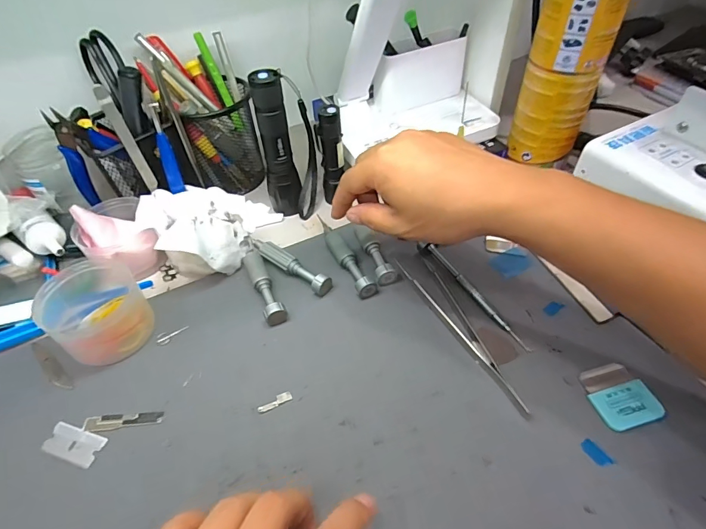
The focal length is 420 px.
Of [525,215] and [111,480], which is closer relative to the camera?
[525,215]

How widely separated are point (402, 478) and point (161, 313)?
0.22 m

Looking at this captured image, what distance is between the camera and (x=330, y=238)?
374mm

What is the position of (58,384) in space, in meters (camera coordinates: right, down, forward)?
(-0.210, 0.085, 0.297)

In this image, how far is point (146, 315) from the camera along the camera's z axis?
325 millimetres

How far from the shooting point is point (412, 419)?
268 mm

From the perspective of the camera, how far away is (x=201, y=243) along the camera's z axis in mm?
328

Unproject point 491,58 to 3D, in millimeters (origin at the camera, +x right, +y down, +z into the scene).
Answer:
(145, -216, 436)

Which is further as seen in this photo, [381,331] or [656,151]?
[656,151]

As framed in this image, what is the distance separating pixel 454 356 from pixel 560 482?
0.10 meters

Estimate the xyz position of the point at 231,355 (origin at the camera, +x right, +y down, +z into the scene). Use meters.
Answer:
(-0.090, 0.068, 0.309)

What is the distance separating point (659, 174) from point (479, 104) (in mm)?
194

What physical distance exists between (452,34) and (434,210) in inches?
11.70

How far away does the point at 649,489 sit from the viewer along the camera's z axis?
9.42 inches

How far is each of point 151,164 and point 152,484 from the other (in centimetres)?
25.7

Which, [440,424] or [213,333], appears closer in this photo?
[440,424]

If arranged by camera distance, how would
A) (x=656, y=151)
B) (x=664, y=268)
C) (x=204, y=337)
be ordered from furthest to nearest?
(x=656, y=151)
(x=204, y=337)
(x=664, y=268)

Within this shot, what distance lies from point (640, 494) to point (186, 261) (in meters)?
0.35

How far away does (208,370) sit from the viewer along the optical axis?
302mm

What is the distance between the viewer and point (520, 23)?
40.9 centimetres

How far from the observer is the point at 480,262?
368 mm

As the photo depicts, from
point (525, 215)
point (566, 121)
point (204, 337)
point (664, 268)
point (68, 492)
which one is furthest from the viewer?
point (566, 121)

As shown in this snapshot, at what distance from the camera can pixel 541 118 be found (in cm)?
40.3
